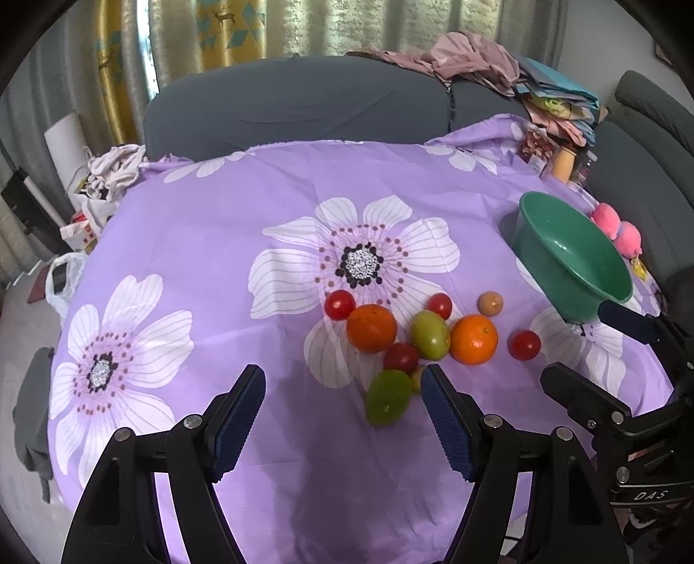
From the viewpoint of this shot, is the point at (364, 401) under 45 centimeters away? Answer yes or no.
Yes.
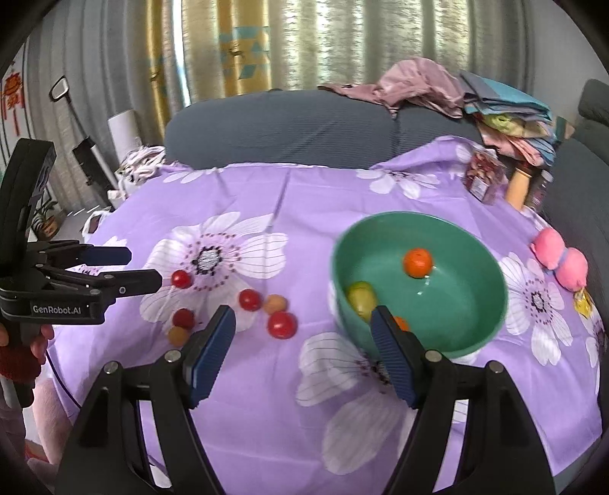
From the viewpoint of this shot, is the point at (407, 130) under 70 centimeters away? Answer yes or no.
Yes.
